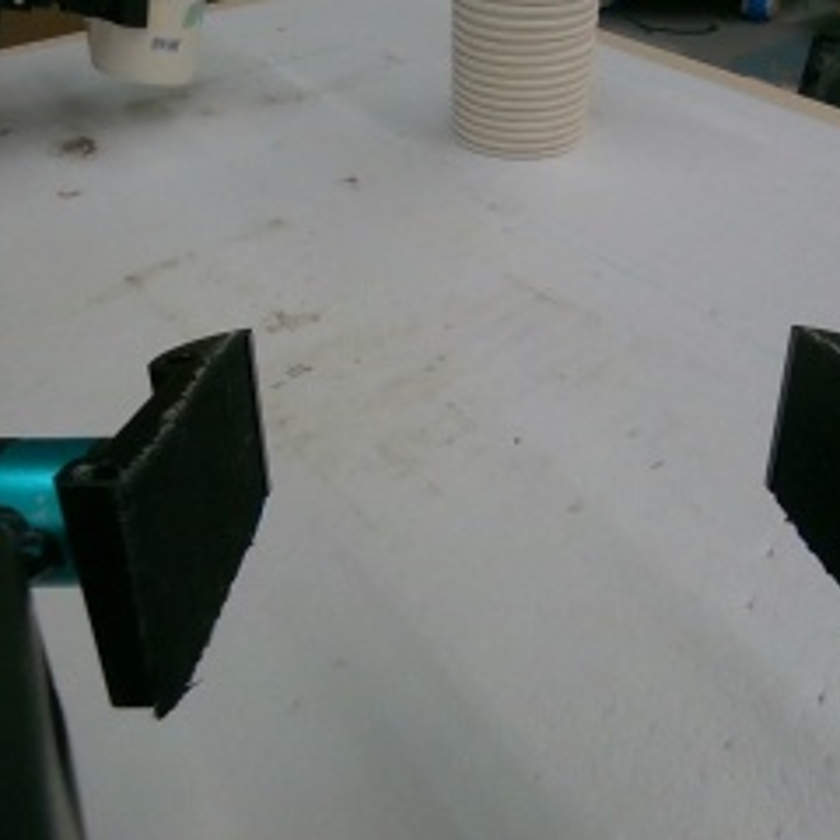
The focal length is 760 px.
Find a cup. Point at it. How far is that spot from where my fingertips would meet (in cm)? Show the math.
Where the fingertips would meet: at (518, 463), depth: about 11.2 cm
Cup: at (152, 54), depth: about 39.7 cm
Ahead = object depth - fingertip depth = 39.7 - 11.2 = 28.5 cm
Right of the fingertips: about -16.9 cm
Down from the fingertips: about -19.8 cm
Distance = sqrt(ahead^2 + right^2 + down^2) = sqrt(28.5^2 + (-16.9)^2 + (-19.8)^2) = 38.6 cm
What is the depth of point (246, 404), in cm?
10.8
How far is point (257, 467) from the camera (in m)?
0.113
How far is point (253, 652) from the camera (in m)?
0.192
